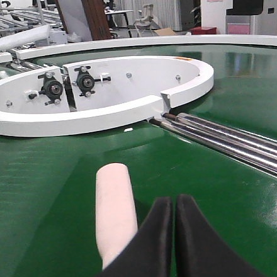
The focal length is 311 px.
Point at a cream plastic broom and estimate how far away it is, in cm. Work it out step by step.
Pixel: (115, 201)
Edges: (95, 216), (136, 216)
Size in pixels = 136 - 95 = 41 px
Real size ≈ 4.0 cm
Distance = focal length · real size / size in pixels = 311 · 4.0 / 41 = 30.3 cm
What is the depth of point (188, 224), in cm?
9.8
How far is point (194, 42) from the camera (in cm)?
155.1
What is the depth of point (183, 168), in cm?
46.6
